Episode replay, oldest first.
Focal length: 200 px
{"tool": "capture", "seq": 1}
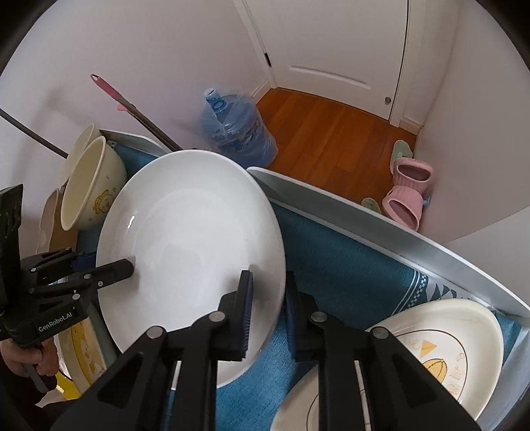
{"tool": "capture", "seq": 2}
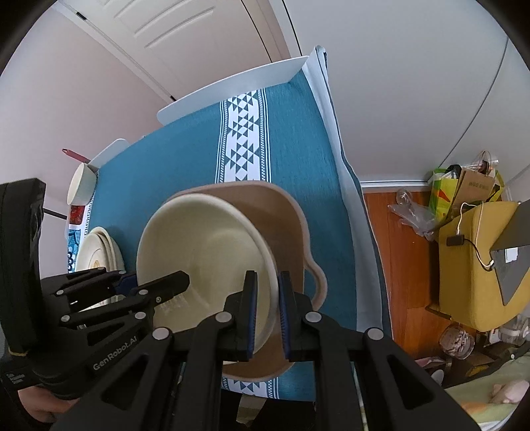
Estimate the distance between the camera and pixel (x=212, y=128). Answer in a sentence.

Pixel (x=212, y=128) has a depth from the camera of 241 mm.

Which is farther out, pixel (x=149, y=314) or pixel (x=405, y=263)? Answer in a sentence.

Comparing pixel (x=405, y=263) and pixel (x=149, y=314), the more distant object is pixel (x=405, y=263).

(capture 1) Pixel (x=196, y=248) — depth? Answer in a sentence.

The range from the camera to pixel (x=196, y=248) is 141 mm.

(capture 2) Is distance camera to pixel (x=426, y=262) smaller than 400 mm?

no

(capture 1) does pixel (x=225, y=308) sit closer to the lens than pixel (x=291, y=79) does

yes

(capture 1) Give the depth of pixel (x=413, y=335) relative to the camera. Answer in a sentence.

The photo places pixel (x=413, y=335) at a depth of 71 mm.

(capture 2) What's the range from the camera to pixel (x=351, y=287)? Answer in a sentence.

Measured from the camera, pixel (x=351, y=287) is 148 mm away.

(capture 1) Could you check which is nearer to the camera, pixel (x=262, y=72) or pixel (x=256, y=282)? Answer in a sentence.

For pixel (x=262, y=72) versus pixel (x=256, y=282), closer to the camera is pixel (x=256, y=282).

